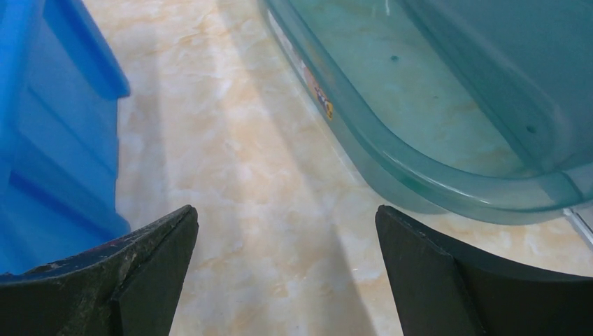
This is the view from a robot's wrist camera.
> Find the depth of the teal tray located at <433, 105>. No need to be exact. Say it as you would aloud.
Twenty-seven centimetres.
> Let me know the depth of the bin located at <49, 140>. No need to be exact. Say it as you would aloud.
Fourteen centimetres.
> If you measured straight from the surface at <53, 180> to the bin located at <49, 140> with a ruler, what would you get? No need to be exact. Say it as you would aloud.
Two centimetres.
> What depth does the camera see the surface at <26, 169> at? No need to be exact. Say it as you would aloud.
Twelve centimetres.
> Need the closer of the surface at <86, 130> and the surface at <489, 70> to the camera.
The surface at <86, 130>.
> What's the distance from my viewpoint to the surface at <24, 192>? No need to be exact. Say it as you would aloud.
Twelve centimetres.
